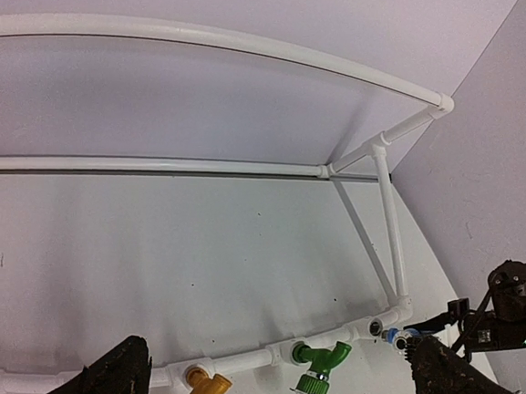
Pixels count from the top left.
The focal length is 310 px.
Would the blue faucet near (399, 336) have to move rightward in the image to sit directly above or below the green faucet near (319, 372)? no
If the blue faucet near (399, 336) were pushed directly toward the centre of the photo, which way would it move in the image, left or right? left
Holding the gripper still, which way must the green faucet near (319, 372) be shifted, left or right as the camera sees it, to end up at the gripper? left
